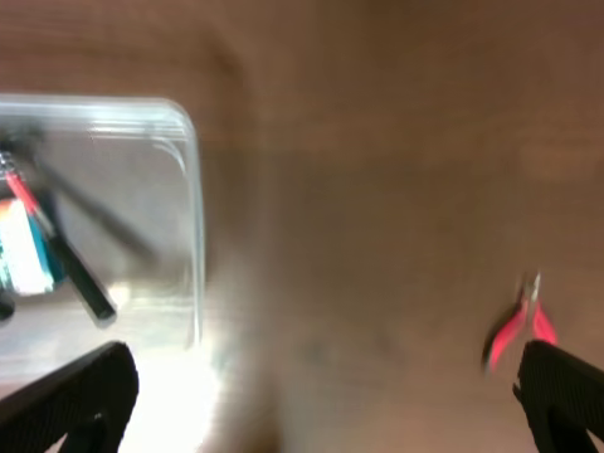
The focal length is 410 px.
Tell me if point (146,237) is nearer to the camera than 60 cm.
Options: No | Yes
Yes
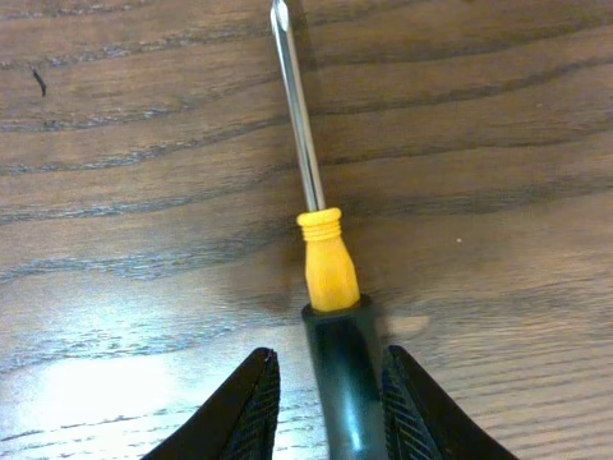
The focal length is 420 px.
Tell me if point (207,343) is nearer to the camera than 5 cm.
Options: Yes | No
No
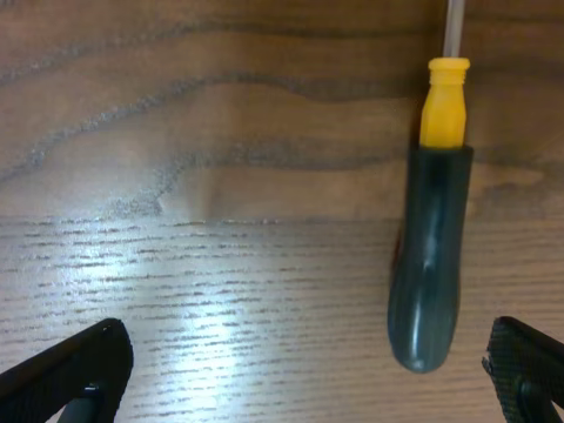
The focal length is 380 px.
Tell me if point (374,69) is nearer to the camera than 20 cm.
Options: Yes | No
Yes
